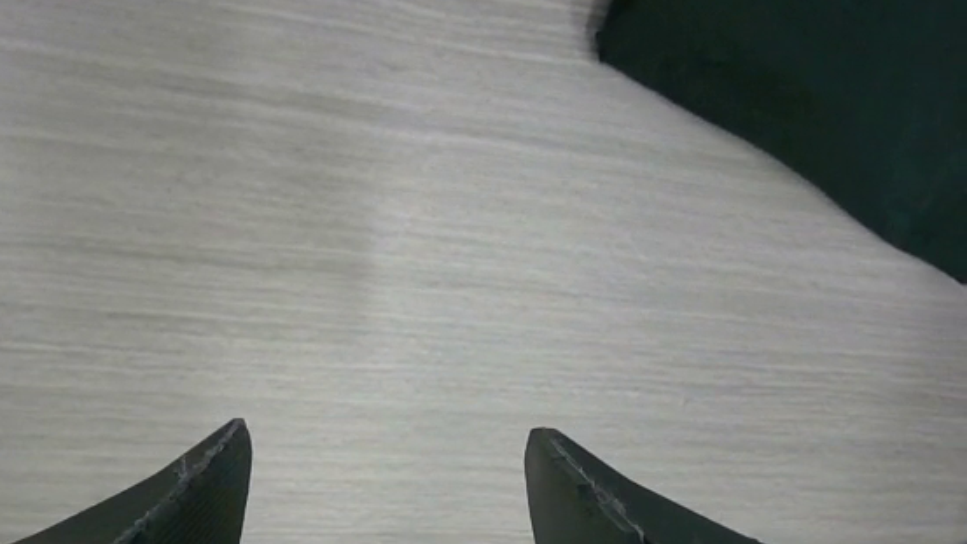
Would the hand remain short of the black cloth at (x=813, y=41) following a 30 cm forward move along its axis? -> no
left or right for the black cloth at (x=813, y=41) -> right
